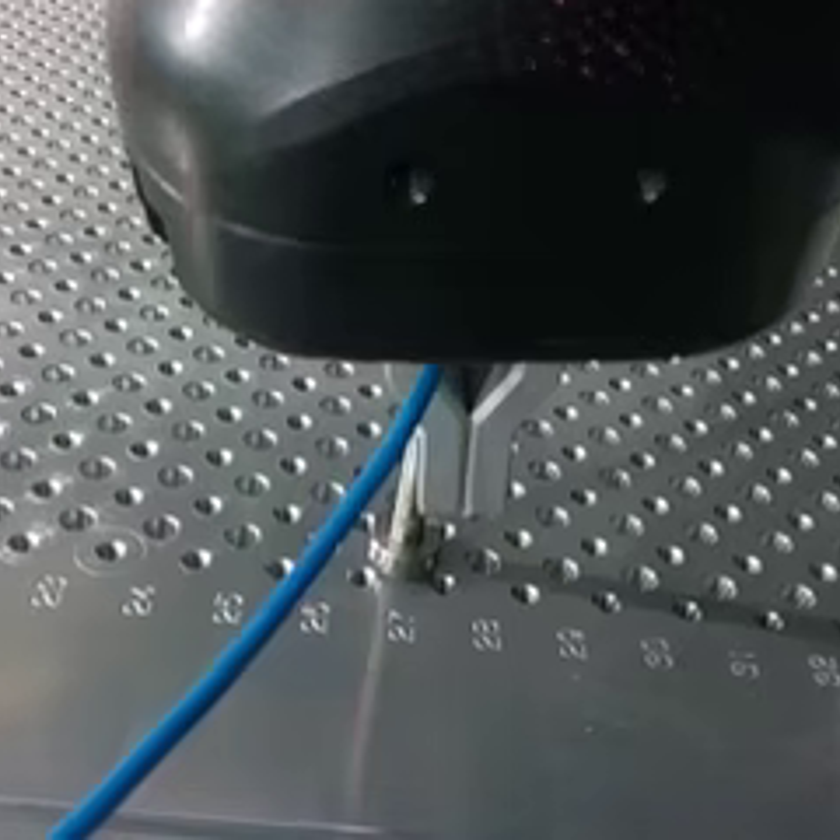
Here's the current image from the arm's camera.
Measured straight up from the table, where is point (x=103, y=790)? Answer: 0in.
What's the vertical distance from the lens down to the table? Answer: 7in.
